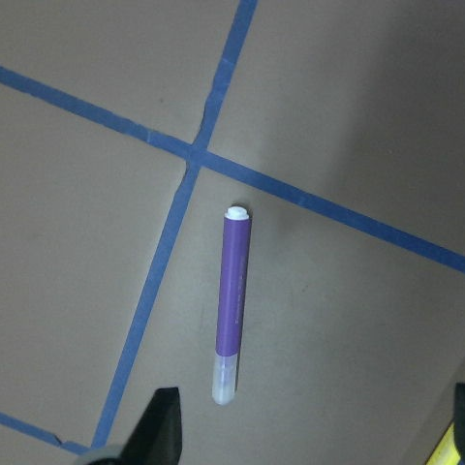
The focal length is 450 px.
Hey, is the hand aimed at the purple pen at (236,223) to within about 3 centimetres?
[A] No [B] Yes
A
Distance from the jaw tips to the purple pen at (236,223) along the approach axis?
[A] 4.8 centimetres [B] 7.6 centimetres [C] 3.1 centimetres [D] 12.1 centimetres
D
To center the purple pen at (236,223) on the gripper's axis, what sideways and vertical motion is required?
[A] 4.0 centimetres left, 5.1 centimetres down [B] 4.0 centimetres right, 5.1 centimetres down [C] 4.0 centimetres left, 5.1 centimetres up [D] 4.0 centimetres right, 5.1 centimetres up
C
